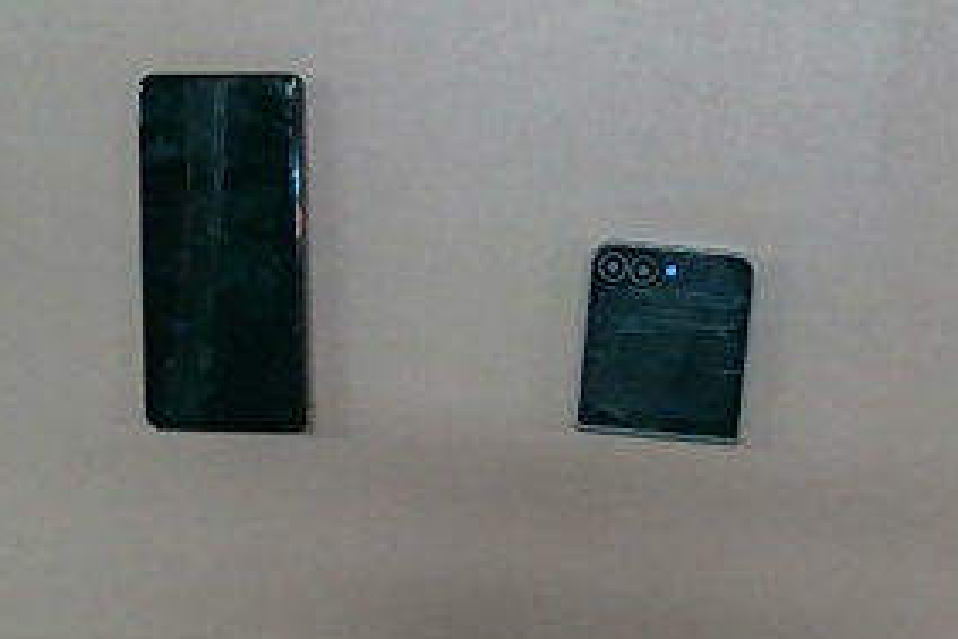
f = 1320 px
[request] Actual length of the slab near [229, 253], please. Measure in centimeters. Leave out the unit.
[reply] 15.5
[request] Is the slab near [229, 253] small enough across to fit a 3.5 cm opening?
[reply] no
